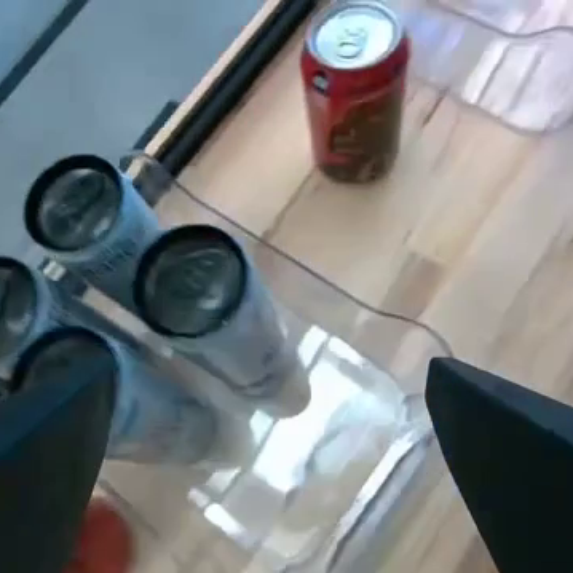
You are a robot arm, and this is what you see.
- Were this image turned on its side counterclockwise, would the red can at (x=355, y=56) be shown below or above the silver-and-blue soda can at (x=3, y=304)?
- Above
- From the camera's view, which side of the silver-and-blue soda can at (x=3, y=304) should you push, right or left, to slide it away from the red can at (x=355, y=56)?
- Right
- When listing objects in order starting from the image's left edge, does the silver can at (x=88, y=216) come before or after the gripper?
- Before
